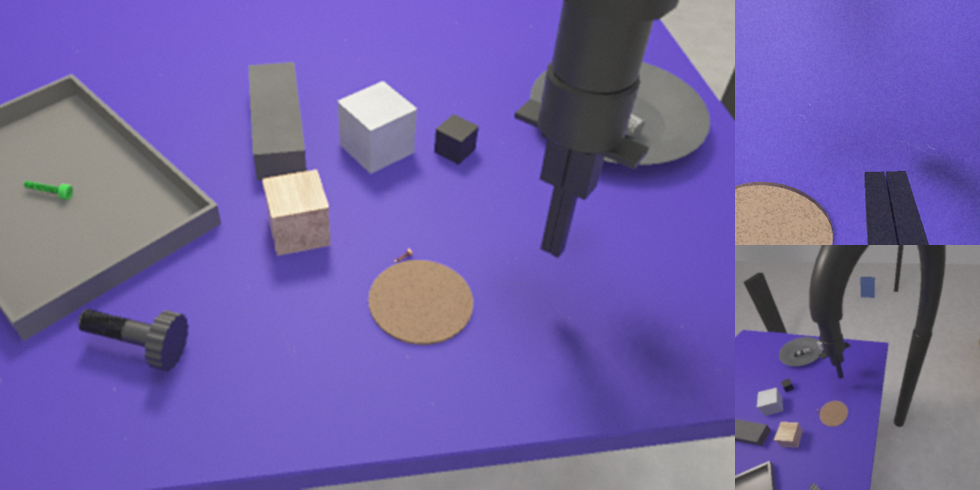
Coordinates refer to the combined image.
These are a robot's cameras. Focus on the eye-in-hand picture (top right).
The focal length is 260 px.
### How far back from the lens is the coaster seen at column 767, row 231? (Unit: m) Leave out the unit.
0.182

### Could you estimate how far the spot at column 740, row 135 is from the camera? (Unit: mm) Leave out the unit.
158

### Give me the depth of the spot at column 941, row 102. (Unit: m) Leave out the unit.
0.154

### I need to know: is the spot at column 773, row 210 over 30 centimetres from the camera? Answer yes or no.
no

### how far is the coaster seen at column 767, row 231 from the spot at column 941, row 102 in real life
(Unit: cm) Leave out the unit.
14.7

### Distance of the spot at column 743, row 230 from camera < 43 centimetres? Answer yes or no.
yes

